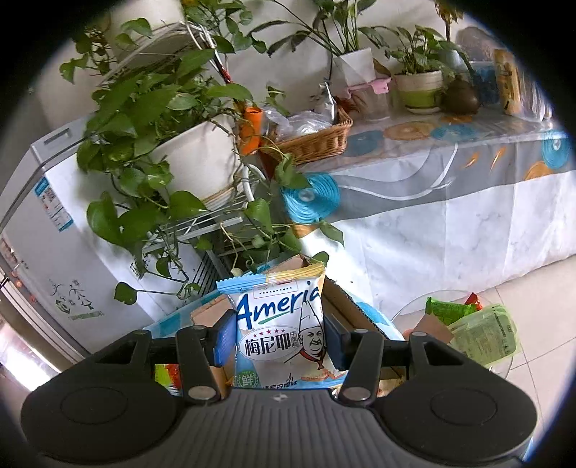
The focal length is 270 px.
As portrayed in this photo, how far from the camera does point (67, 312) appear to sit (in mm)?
582

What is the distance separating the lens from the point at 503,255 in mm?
478

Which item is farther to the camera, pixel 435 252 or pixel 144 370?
pixel 435 252

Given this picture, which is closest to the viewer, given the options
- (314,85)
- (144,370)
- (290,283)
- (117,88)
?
(144,370)

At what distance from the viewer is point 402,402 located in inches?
1.92

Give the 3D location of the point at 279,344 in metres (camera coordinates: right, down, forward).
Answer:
(0.000, 0.046, 0.122)

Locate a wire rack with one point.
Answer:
(203, 226)

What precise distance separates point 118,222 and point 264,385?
33.0 centimetres

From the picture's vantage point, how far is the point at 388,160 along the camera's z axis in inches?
16.00

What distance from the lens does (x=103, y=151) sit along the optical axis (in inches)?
12.21

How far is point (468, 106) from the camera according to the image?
437mm

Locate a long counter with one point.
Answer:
[450, 169]

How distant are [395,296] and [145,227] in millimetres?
528

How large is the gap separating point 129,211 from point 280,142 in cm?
29.9

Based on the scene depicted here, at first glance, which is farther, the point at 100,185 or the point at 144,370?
the point at 100,185

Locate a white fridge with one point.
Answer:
(43,230)

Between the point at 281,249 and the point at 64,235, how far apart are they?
432 millimetres

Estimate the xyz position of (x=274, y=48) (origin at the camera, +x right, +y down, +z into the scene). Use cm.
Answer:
(-1.3, -42.3, 45.5)

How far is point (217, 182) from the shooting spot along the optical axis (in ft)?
1.43

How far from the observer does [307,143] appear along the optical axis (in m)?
0.47

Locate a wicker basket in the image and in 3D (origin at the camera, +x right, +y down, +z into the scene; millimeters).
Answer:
(313, 140), at (61, -196, 466)
